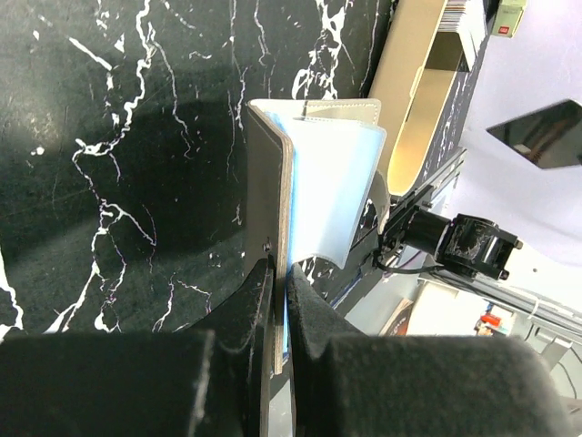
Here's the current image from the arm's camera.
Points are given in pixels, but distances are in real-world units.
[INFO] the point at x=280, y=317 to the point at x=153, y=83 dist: 4.5 in.
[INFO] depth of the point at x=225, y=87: 7.5 in.
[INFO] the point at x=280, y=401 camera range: 16.8 in.
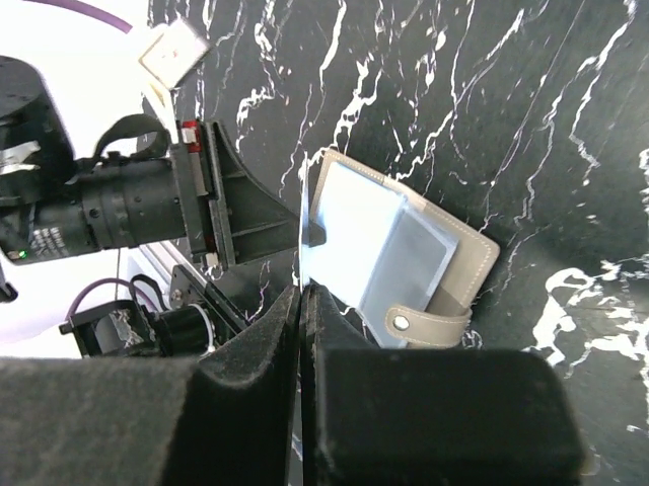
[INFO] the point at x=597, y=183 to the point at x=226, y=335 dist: 15.5 in.
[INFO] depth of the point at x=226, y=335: 18.4 in.
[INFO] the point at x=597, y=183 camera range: 7.8 in.
